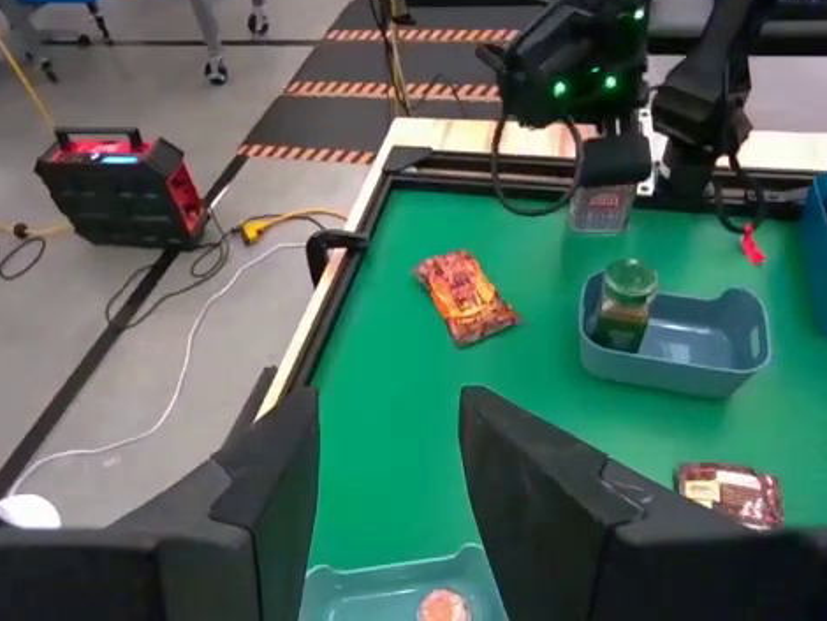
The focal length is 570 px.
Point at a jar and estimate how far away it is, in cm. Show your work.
Position in the image: (629, 289)
Endpoints: (617, 348), (635, 258)
Apparent size = √((635 - 617)² + (348 - 258)²) = 92 px
Actual size ≈ 8.6 cm
Distance from the camera = focal length × actual size / apparent size = 570 × 8.6 / 92 = 53.3 cm
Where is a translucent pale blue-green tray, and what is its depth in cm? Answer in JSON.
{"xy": [375, 593], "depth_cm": 45.9}
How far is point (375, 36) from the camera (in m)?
3.04
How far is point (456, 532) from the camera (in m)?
0.49
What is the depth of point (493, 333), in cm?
61.8
